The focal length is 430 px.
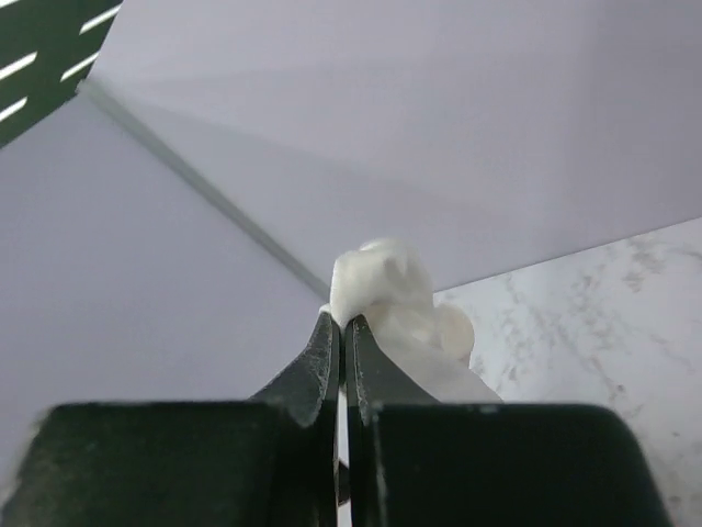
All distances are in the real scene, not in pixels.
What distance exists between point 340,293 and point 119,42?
0.95 m

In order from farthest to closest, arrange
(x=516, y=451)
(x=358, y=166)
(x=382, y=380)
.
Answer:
(x=358, y=166)
(x=382, y=380)
(x=516, y=451)

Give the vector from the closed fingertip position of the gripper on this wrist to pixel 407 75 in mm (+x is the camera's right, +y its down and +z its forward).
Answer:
(100, -339, 569)

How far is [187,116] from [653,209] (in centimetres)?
94.1

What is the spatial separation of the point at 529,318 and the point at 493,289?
0.14 meters

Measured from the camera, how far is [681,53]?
57.9cm

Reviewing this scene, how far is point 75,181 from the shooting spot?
2.966ft

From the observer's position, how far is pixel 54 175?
88.1 centimetres

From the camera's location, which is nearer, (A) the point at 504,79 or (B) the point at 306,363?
(B) the point at 306,363

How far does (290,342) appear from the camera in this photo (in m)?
1.17

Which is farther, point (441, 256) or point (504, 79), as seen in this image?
point (441, 256)

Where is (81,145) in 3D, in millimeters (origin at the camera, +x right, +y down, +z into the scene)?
(-585, -261, 929)

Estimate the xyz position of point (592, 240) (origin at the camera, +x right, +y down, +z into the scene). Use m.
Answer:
(0.490, -0.047, 0.856)

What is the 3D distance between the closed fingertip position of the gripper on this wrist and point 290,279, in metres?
1.09

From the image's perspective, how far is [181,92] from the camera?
0.88 m

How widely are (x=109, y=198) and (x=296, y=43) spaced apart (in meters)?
0.54

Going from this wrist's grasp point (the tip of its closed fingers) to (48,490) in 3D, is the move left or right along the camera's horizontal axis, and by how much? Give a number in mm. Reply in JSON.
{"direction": "left", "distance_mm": 19}

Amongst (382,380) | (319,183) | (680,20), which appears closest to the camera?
(382,380)

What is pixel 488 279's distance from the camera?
1022 mm

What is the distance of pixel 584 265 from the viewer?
85.0 cm

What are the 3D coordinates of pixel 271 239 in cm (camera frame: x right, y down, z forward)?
(-21.6, -6.8, 119.4)

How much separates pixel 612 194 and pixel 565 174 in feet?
0.31

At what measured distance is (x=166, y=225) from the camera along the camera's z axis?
1014 millimetres

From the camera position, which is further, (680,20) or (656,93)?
(656,93)

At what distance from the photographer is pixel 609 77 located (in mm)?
628

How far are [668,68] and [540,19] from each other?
19.2 cm

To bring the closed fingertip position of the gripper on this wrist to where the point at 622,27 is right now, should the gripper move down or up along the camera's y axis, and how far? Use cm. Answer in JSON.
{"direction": "up", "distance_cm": 34.3}
